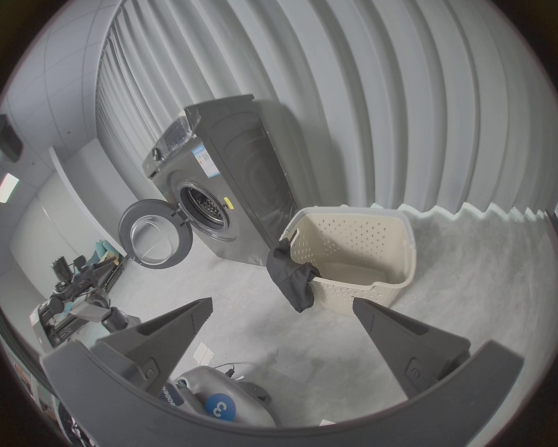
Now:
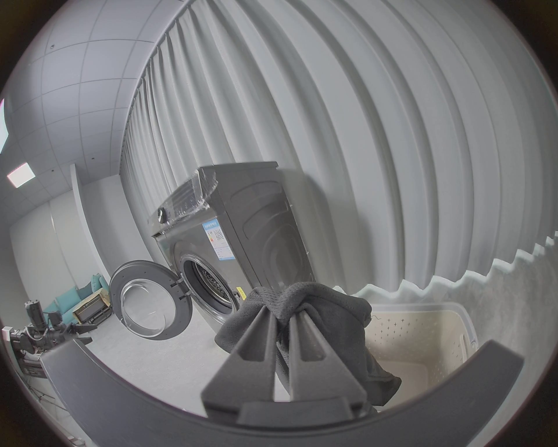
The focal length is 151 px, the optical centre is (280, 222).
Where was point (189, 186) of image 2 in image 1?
[178, 123]
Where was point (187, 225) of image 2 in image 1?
[179, 155]
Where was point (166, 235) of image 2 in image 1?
[162, 171]
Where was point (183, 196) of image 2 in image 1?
[173, 132]
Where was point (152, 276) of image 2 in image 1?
[154, 211]
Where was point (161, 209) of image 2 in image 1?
[155, 149]
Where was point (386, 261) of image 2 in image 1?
[356, 183]
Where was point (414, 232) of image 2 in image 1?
[381, 158]
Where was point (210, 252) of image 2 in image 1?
[200, 173]
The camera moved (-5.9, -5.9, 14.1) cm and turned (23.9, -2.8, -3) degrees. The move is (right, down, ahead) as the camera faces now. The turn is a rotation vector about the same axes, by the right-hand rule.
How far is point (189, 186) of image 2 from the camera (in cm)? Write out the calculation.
In image 1: (178, 123)
Lens distortion: too large to triangulate
Depth by eye ≈ 35.1 cm
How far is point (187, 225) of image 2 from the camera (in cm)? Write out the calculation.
In image 1: (179, 155)
Lens distortion: too large to triangulate
Depth by eye ≈ 41.4 cm
